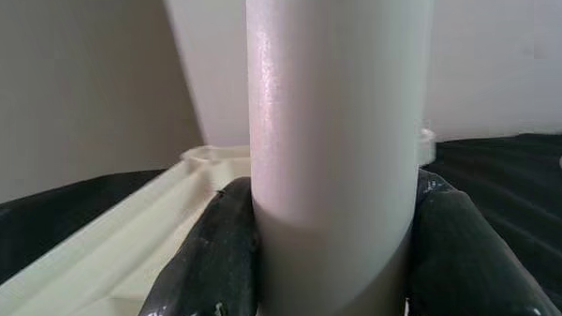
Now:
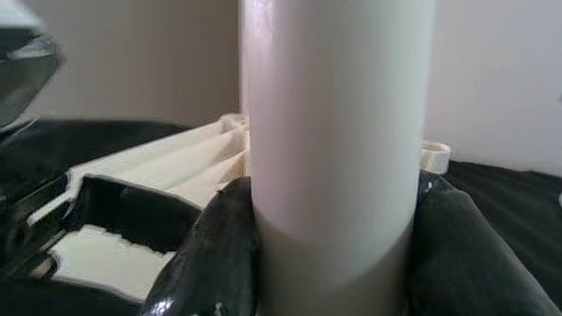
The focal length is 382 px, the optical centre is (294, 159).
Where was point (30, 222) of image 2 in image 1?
out of view
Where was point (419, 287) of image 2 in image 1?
on the gripper
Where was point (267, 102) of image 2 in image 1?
moved
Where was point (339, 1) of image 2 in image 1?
moved
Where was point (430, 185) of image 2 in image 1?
on the gripper
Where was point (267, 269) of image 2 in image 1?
on the gripper
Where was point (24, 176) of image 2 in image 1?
out of view
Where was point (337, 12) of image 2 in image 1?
moved
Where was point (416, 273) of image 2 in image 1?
on the gripper
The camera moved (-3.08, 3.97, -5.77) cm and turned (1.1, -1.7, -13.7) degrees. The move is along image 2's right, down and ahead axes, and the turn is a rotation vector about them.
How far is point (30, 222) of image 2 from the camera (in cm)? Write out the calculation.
Same point in image 1: out of view, so can't triangulate
Estimated depth ≈ 12.4 cm
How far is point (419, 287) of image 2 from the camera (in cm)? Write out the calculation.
Same point in image 1: it moves with the camera, so can't triangulate
Estimated depth ≈ 6.5 cm
